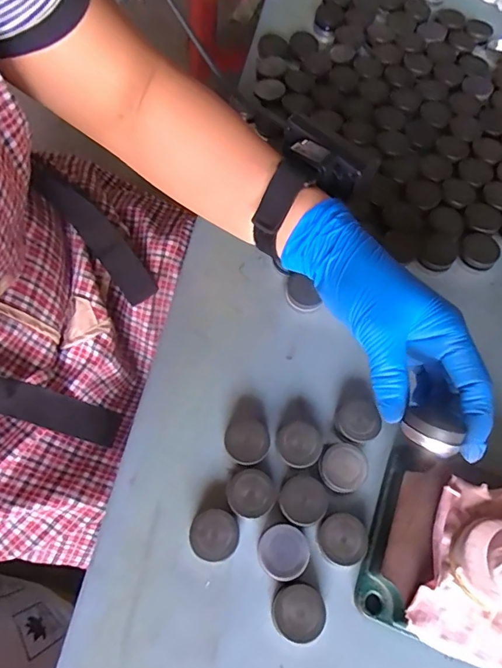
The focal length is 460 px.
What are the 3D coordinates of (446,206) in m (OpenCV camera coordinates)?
(0.182, -0.119, 0.431)

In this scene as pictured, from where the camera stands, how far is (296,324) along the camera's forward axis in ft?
1.28

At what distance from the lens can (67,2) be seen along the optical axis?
264mm

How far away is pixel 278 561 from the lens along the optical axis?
11.86 inches

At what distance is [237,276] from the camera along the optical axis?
403 mm

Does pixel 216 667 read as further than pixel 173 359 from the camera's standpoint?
No

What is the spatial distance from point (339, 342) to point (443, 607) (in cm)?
19.3

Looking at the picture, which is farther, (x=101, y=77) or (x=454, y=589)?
(x=101, y=77)

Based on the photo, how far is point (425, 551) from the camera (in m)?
0.29

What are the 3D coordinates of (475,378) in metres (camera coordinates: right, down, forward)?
(0.127, 0.025, 0.263)

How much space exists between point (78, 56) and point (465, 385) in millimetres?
315

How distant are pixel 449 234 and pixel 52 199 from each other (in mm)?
367

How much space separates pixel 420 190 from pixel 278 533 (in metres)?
0.33

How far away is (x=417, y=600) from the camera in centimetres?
27.9

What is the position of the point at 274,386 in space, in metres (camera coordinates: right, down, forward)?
(0.019, 0.041, 0.365)

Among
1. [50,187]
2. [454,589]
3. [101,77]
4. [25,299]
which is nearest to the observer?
[454,589]

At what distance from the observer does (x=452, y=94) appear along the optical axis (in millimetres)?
492

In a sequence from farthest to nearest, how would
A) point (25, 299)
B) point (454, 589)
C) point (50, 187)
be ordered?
point (50, 187), point (25, 299), point (454, 589)

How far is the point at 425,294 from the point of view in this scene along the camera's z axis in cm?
27.8

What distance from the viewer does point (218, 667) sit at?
0.942ft

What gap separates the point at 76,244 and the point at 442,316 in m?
0.33

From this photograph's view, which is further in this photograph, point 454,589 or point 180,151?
point 180,151

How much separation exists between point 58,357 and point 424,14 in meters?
0.56
